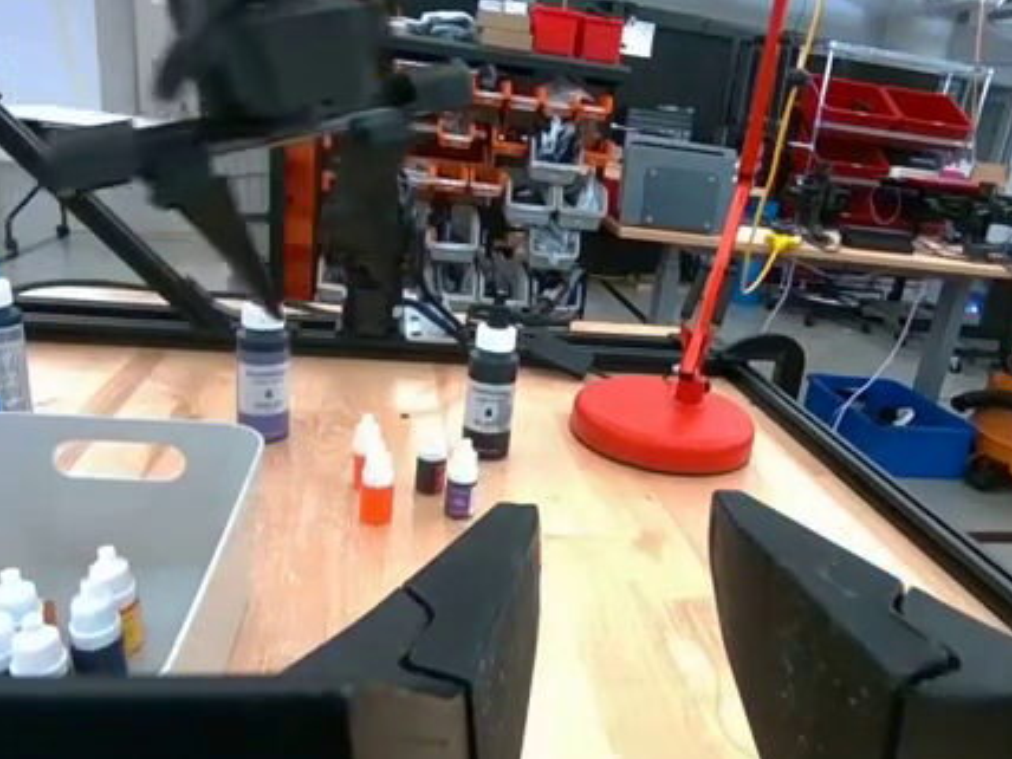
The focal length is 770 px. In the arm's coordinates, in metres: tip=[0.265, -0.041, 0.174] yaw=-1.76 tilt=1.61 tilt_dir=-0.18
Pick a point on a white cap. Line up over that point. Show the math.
White cap: at (36, 632)
Where the gripper would land: below the picture
Offset right in the picture ≈ -0.186 m
Offset up in the picture ≈ 0.138 m
Picture right, in the arm's axes = (cos(yaw), sin(yaw)) = (cos(-1.76), sin(-1.76)) = (-0.188, -0.982)
Picture up, in the arm's axes = (-sin(yaw), cos(yaw)) = (0.982, -0.188)
Move = offset right × picture right + offset up × picture up = -0.186 × (-0.188, -0.982) + 0.138 × (0.982, -0.188) = (0.170, 0.157) m
Target = tip + move = (0.265, -0.041) + (0.170, 0.157) = (0.435, 0.116) m
Length of the move = √(0.170² + 0.157²) = 0.231 m
Lined up already (within 0.02 m)? 0.231 ≥ 0.02, so no
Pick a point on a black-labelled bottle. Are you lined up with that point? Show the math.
Black-labelled bottle: at (492, 358)
Where the gripper would land: below the picture
Offset right in the picture ≈ -0.043 m
Offset up in the picture ≈ 0.404 m
Picture right, in the arm's axes = (cos(yaw), sin(yaw)) = (cos(-1.76), sin(-1.76)) = (-0.188, -0.982)
Picture up, in the arm's axes = (-sin(yaw), cos(yaw)) = (0.982, -0.188)
Move = offset right × picture right + offset up × picture up = -0.043 × (-0.188, -0.982) + 0.404 × (0.982, -0.188) = (0.405, -0.034) m
Target = tip + move = (0.265, -0.041) + (0.405, -0.034) = (0.670, -0.075) m
Length of the move = √(0.405² + (-0.034)²) = 0.406 m
Lined up (within 0.02 m)? 0.406 ≥ 0.02, so no
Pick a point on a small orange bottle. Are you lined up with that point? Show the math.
Small orange bottle: at (377, 483)
Where the gripper would land: below the picture
Offset right in the picture ≈ -0.097 m
Offset up in the picture ≈ 0.303 m
Picture right, in the arm's axes = (cos(yaw), sin(yaw)) = (cos(-1.76), sin(-1.76)) = (-0.188, -0.982)
Picture up, in the arm's axes = (-sin(yaw), cos(yaw)) = (0.982, -0.188)
Move = offset right × picture right + offset up × picture up = -0.097 × (-0.188, -0.982) + 0.303 × (0.982, -0.188) = (0.316, 0.038) m
Target = tip + move = (0.265, -0.041) + (0.316, 0.038) = (0.581, -0.003) m
Length of the move = √(0.316² + 0.038²) = 0.318 m
Lined up (within 0.02 m)? 0.318 ≥ 0.02, so no
